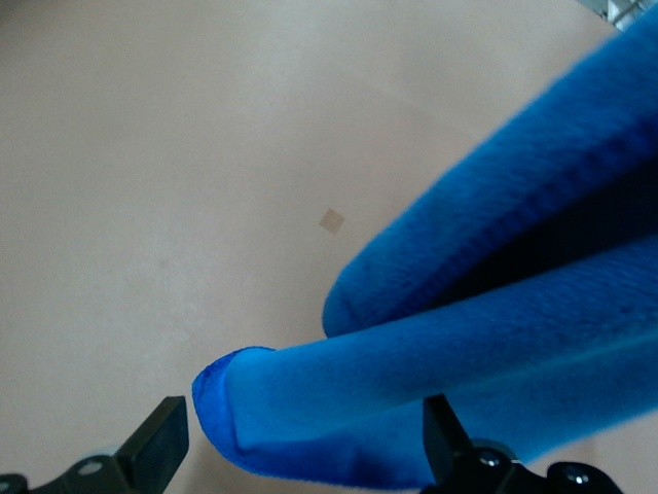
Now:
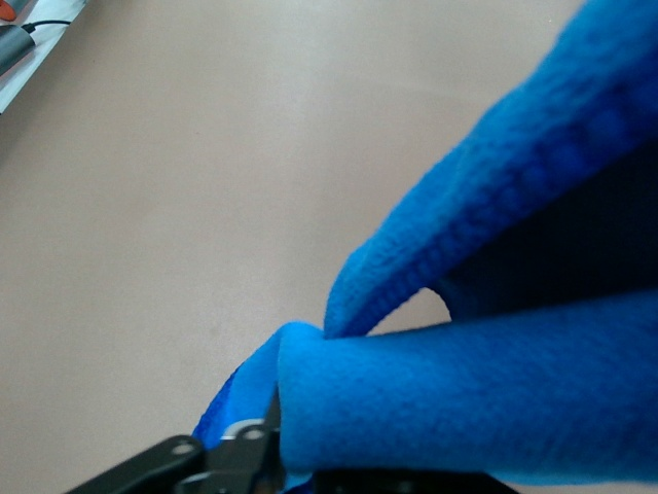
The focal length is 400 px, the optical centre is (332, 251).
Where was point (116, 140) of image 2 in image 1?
[100, 60]
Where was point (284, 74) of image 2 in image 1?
[278, 46]
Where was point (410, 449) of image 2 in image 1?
on the gripper
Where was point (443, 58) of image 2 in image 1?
[424, 74]
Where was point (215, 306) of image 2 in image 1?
[169, 241]
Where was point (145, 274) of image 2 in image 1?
[106, 196]
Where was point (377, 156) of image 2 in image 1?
[346, 145]
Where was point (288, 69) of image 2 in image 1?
[282, 42]
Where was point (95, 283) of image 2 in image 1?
[53, 192]
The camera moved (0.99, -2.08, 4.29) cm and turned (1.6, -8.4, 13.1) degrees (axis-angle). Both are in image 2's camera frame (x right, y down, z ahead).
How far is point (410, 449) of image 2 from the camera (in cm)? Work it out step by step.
Match in image 1: it moves with the camera, so can't triangulate
Depth ~ 8.1 cm
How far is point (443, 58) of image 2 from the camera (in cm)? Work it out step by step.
Match in image 1: (424, 74)
Lens distortion: small
With the camera's turn undone = (424, 74) rotated by (-1.6, 8.4, -13.1) degrees = (443, 57)
Shift in y = 57 - 58 = -1 px, too small to triangulate
Depth ~ 66.1 cm
